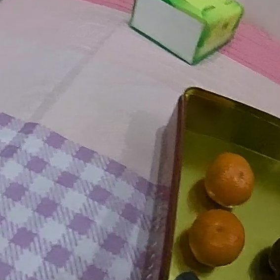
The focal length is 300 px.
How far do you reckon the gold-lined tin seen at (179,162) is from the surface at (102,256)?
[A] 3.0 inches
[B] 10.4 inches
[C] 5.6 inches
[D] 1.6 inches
[A]
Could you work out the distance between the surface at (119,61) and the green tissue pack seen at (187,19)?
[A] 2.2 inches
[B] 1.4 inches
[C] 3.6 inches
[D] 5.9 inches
[C]
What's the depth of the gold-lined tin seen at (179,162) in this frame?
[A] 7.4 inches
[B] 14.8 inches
[A]
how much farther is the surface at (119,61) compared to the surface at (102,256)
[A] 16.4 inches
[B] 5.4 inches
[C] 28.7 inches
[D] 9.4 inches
[B]
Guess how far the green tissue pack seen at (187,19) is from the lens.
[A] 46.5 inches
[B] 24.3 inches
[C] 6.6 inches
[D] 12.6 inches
[D]
